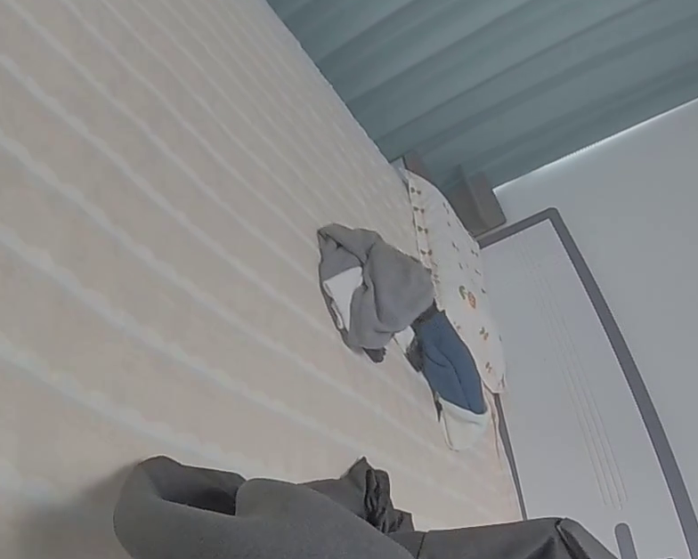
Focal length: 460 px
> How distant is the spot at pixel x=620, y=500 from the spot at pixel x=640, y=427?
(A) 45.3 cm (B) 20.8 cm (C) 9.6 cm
B
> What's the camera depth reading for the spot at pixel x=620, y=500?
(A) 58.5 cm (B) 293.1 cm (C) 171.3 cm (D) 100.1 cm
D
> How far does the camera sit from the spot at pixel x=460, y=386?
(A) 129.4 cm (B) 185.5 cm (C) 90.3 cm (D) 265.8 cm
C
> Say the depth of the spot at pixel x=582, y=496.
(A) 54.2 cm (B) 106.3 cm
B
